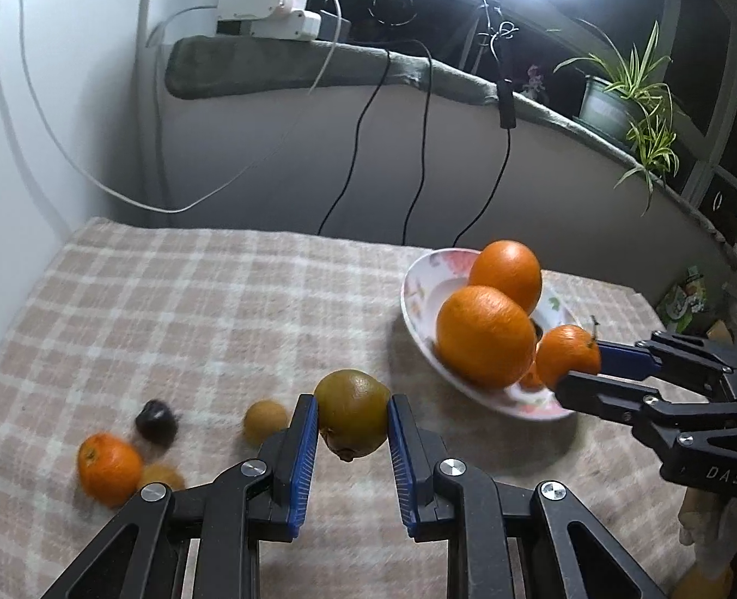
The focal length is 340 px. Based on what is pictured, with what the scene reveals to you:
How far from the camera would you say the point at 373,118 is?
38.0 cm

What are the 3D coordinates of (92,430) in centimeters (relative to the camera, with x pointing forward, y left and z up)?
(13.9, 16.6, -7.7)

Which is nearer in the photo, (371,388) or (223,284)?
(371,388)

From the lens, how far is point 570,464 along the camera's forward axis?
0.194 metres

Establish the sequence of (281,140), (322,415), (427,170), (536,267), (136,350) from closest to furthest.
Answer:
(322,415)
(136,350)
(536,267)
(281,140)
(427,170)

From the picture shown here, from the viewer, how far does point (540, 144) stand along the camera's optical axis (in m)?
0.409

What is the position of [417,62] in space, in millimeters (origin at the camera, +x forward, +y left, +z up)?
(336, -64, 294)

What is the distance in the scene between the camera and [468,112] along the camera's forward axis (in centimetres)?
37.9

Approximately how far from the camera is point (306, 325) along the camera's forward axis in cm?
24.4

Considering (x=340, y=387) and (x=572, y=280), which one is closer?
(x=340, y=387)

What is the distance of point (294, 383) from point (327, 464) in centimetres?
5.8

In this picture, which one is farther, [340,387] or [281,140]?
[281,140]

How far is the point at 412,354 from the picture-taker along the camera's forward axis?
245 millimetres

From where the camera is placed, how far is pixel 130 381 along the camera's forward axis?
172mm

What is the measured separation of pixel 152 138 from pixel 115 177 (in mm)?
80

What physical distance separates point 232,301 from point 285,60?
30.0 centimetres

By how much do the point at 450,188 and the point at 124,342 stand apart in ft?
1.428

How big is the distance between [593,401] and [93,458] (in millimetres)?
238

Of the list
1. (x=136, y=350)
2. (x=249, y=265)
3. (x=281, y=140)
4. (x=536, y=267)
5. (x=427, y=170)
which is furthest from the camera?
(x=427, y=170)

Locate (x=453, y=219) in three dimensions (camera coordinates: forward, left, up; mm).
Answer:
(488, -129, 121)

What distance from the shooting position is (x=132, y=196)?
37.8 centimetres

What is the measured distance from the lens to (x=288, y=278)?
27.4cm

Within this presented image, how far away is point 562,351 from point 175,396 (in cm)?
21.8
